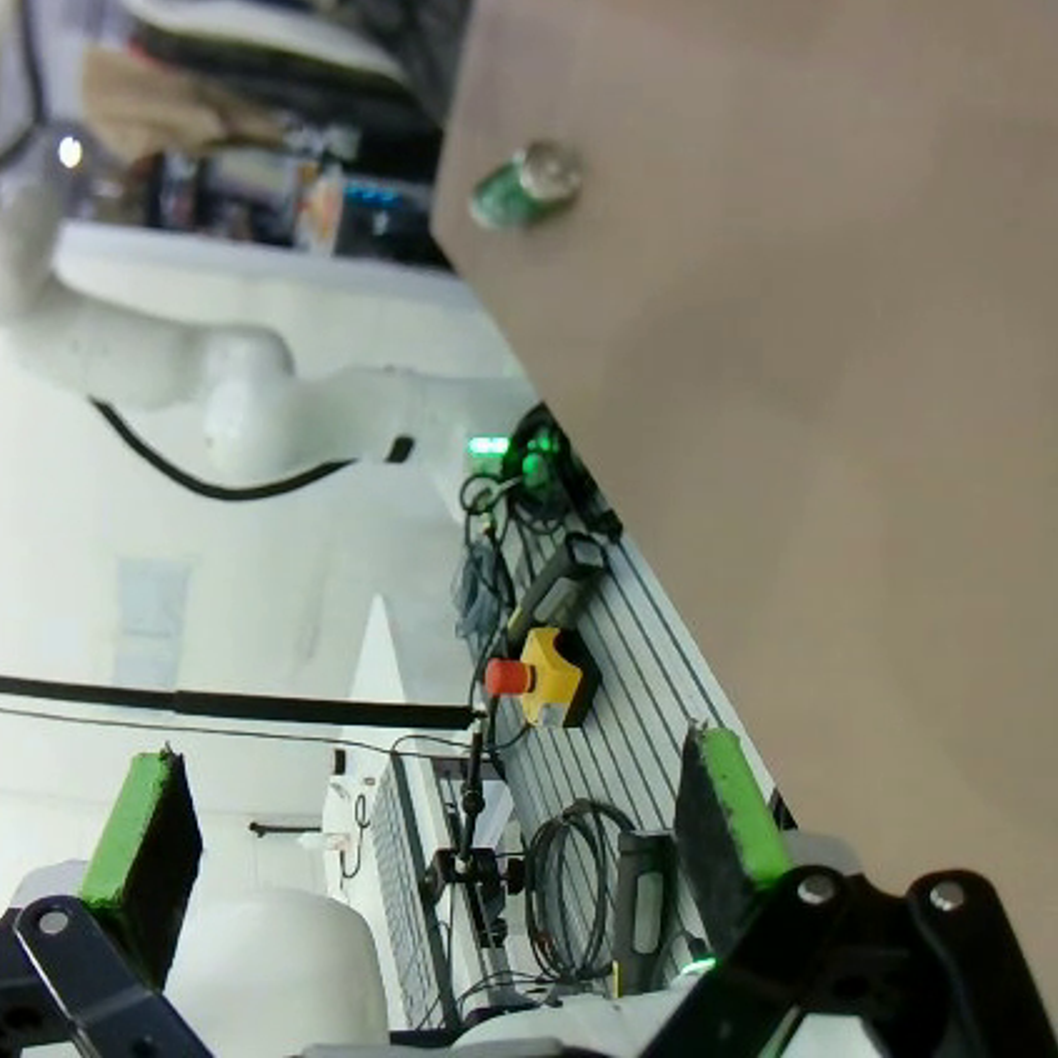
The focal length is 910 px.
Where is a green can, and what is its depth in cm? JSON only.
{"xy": [534, 183], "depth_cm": 69.5}
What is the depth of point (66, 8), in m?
1.67
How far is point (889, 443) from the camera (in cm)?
33.4
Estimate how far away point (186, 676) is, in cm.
231.9
